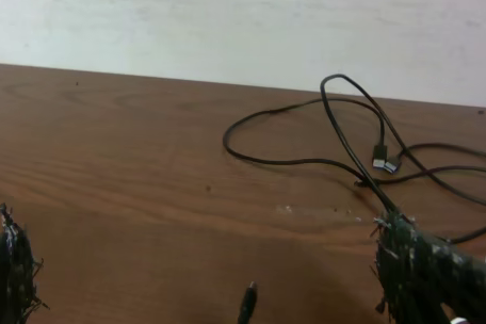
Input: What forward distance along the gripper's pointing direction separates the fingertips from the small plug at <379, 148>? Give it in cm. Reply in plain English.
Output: The approach depth from the fingertips to the small plug at <379, 148> is about 32.7 cm.
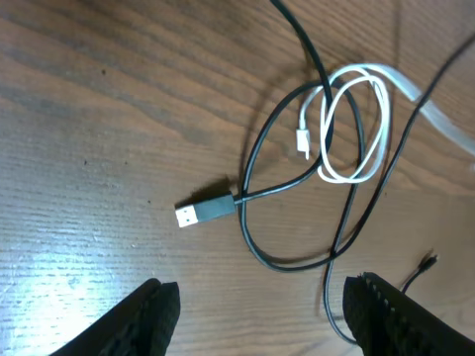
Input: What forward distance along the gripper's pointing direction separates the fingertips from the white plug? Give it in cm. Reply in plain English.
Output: The approach depth from the fingertips to the white plug is about 17.3 cm.
